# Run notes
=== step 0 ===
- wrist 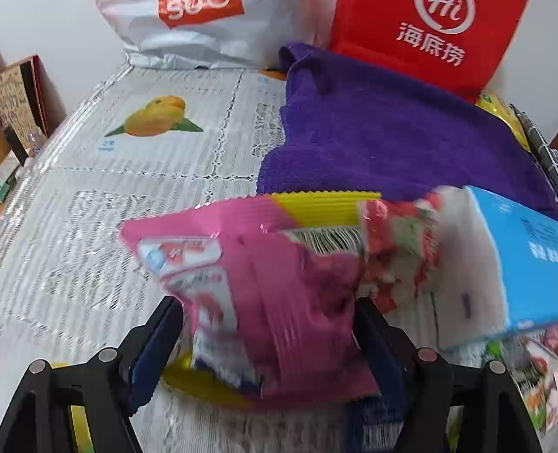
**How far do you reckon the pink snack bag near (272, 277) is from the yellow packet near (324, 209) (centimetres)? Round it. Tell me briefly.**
That's roughly 3 cm.

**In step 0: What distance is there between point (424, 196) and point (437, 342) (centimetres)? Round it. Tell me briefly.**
Around 9 cm.

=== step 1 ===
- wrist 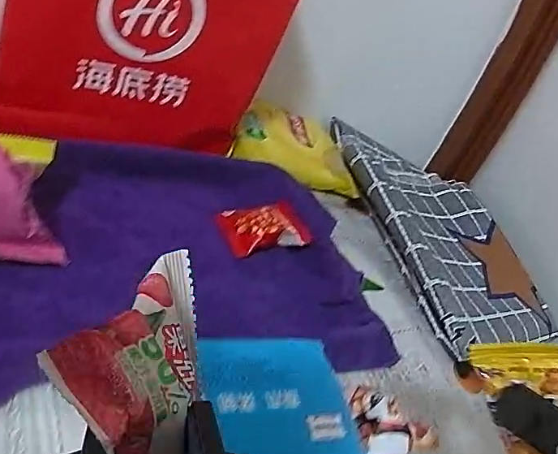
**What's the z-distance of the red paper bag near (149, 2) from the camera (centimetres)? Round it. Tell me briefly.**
Somewhere near 35 cm.

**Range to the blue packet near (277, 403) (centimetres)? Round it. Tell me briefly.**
Roughly 25 cm from the viewpoint.

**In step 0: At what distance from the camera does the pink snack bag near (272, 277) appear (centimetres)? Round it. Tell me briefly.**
8 cm.

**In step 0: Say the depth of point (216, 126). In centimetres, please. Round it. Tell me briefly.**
I'd estimate 21 cm.

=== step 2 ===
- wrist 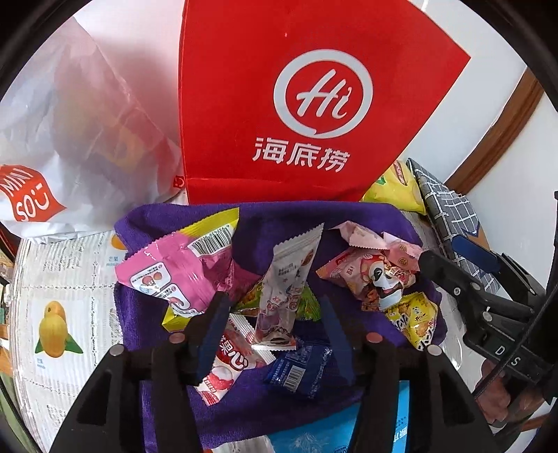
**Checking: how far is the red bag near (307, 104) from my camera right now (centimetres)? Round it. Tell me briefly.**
That's 14 cm.

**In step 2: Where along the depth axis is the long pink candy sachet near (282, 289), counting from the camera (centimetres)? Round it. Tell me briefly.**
About 11 cm from the camera.

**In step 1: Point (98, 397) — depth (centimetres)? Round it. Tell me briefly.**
Its depth is about 9 cm.

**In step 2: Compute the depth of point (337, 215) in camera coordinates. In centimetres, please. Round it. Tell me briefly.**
Its depth is about 25 cm.

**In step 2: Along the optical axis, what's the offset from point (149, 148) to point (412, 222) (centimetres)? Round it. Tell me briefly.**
I'd say 16 cm.

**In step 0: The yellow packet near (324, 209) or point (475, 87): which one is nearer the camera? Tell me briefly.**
That's the yellow packet near (324, 209).

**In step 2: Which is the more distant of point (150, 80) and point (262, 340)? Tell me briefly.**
Point (150, 80), it's more distant.

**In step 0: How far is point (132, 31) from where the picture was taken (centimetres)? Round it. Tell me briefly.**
Approximately 21 cm.

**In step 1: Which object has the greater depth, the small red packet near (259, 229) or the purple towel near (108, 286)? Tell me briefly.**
The small red packet lies farther out.

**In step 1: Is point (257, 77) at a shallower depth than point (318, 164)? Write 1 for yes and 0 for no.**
1

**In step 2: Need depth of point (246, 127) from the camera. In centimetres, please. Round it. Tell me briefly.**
Roughly 16 cm.

